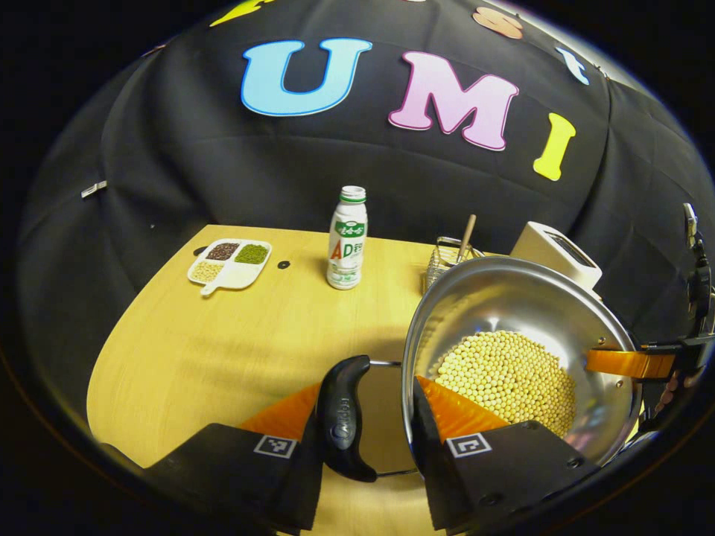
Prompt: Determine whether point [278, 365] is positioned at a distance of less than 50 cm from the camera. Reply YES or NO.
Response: YES

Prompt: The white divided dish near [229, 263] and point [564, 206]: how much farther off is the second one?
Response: 20.2 cm, approximately.

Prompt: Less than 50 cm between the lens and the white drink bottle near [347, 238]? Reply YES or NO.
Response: YES

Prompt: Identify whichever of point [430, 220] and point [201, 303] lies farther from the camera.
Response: Probably point [430, 220].

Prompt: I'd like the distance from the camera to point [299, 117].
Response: Around 47.8 cm.

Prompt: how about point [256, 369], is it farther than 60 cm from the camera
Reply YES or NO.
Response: NO

